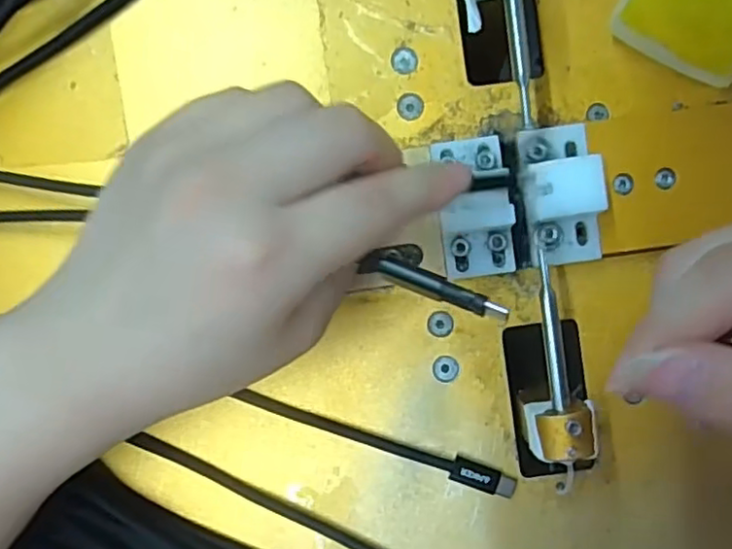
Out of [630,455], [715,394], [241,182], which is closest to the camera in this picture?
[715,394]

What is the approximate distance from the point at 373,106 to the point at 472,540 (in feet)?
0.58

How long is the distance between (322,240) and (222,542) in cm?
14.7

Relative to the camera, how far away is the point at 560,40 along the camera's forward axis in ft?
0.83

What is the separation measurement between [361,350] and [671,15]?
0.528 ft

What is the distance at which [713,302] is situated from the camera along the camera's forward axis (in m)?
0.14

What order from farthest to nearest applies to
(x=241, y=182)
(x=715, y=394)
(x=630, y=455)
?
(x=630, y=455), (x=241, y=182), (x=715, y=394)

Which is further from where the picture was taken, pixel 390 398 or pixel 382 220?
pixel 390 398

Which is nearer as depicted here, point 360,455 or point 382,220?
point 382,220

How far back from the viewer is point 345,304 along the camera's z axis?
256 mm

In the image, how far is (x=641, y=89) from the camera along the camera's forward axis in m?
0.25

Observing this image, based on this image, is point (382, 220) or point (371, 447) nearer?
point (382, 220)

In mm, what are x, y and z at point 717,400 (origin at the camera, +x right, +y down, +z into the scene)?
(77, 28, 131)

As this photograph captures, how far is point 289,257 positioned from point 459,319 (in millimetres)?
101

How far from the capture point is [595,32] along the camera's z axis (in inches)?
9.94

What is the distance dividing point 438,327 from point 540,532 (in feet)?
0.30

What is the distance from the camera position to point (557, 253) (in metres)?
0.23

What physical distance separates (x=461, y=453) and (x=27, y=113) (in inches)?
8.43

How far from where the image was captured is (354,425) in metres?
0.25

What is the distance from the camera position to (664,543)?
0.23 m

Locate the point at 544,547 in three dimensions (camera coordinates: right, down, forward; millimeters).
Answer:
(72, 109, 241)

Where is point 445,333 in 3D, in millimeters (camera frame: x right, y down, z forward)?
(32, 24, 250)

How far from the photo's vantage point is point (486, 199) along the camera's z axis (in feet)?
0.77
